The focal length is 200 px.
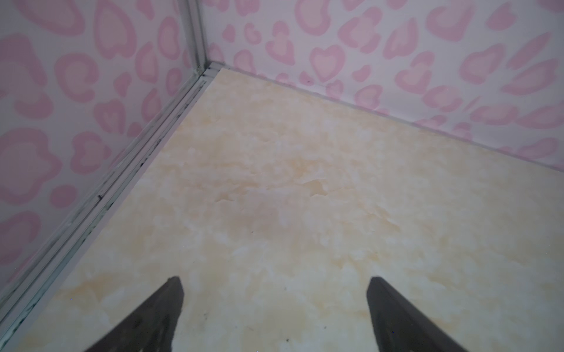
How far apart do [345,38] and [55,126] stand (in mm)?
478

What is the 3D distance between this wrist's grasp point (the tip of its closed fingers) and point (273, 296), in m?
0.18

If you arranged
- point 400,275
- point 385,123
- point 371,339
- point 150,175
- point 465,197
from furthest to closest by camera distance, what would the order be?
1. point 385,123
2. point 465,197
3. point 150,175
4. point 400,275
5. point 371,339

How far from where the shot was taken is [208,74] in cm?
46.8

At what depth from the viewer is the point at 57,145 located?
0.867ft

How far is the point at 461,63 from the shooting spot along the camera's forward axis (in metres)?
0.36

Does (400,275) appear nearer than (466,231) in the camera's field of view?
Yes

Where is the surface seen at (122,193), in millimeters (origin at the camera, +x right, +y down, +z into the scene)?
(-224, 25, 291)

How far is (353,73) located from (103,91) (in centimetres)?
45.7

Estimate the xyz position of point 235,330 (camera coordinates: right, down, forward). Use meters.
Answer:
(-0.045, 0.165, 0.224)

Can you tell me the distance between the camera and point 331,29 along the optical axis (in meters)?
0.38

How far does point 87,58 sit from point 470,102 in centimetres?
66.9

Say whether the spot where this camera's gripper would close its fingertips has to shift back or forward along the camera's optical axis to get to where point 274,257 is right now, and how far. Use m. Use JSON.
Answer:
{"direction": "forward", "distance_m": 0.173}

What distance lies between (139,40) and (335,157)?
38.9 cm

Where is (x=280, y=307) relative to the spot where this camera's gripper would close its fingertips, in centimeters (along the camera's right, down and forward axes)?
(0.8, 9.9, 14.6)

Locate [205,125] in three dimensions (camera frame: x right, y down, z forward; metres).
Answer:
(-0.128, -0.087, 0.367)

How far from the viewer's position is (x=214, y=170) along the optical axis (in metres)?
0.32

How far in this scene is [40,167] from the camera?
25.3 cm

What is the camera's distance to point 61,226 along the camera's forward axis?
295 mm

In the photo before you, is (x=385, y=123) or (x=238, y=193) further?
(x=385, y=123)

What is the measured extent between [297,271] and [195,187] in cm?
18.8

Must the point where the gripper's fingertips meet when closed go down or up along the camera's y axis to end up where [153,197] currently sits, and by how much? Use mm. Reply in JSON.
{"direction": "up", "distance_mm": 21}

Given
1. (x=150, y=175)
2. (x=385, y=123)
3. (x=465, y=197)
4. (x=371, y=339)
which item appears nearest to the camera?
(x=371, y=339)

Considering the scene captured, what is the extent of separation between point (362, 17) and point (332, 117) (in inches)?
6.52

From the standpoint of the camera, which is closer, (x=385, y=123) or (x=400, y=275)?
(x=400, y=275)

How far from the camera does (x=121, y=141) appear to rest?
0.36 m

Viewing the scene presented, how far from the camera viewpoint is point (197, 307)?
0.757 feet
